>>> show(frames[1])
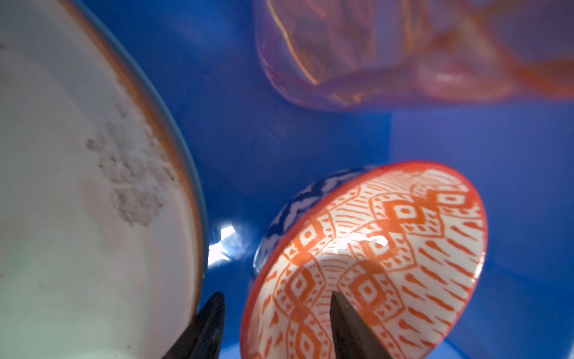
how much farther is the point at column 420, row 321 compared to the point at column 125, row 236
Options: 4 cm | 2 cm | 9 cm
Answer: 4 cm
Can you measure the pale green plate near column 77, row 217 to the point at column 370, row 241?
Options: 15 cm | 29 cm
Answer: 15 cm
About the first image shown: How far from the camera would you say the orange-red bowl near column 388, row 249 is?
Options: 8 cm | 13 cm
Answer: 13 cm
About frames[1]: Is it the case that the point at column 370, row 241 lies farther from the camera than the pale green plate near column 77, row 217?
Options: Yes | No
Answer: Yes
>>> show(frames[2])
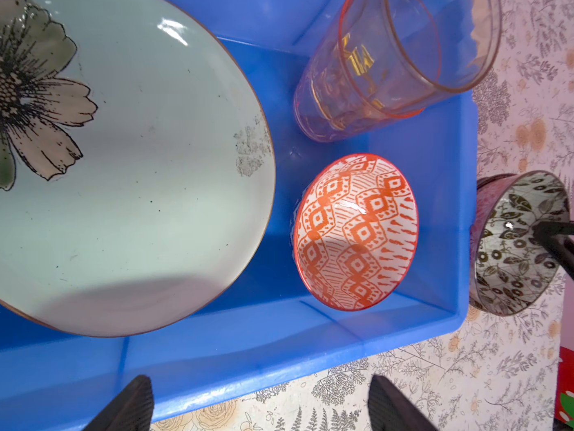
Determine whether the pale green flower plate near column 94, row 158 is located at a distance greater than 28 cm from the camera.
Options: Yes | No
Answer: No
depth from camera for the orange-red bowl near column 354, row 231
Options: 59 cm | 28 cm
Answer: 28 cm
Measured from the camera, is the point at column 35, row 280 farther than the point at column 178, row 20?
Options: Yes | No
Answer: No
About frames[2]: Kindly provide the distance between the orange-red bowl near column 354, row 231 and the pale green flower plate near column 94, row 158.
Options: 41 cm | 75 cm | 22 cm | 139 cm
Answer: 22 cm
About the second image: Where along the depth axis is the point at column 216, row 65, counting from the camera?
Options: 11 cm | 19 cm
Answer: 19 cm
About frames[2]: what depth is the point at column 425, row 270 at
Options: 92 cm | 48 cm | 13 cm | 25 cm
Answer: 25 cm
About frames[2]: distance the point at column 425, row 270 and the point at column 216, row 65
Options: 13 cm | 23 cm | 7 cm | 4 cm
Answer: 23 cm
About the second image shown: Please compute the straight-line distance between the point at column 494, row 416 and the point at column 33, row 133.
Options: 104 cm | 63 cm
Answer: 63 cm
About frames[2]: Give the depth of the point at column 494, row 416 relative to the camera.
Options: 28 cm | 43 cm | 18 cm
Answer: 43 cm
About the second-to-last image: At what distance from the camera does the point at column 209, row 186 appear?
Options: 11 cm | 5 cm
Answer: 11 cm
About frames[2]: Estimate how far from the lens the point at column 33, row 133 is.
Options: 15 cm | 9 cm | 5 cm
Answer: 15 cm
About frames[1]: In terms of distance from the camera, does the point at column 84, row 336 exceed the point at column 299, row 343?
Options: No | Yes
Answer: No
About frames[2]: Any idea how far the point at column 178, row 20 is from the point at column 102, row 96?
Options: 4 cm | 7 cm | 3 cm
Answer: 7 cm
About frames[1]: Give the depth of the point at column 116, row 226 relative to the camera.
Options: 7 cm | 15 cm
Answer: 7 cm
